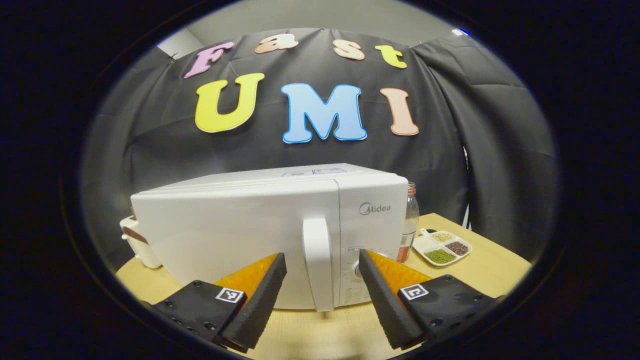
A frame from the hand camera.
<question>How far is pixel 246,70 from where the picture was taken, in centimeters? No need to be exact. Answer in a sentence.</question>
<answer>The depth of pixel 246,70 is 54 centimeters.</answer>
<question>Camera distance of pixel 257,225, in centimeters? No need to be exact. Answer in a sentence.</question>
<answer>Pixel 257,225 appears at a camera distance of 15 centimeters.</answer>
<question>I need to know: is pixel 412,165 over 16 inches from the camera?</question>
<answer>Yes.</answer>
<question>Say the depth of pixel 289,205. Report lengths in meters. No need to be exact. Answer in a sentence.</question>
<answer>The distance between the lens and pixel 289,205 is 0.14 meters.</answer>
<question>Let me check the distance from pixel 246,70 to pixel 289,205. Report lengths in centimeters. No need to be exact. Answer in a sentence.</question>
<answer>distance from pixel 246,70 to pixel 289,205 is roughly 83 centimeters</answer>
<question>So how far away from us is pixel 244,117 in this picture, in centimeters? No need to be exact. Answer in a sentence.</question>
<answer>Pixel 244,117 is at a depth of 56 centimeters.</answer>
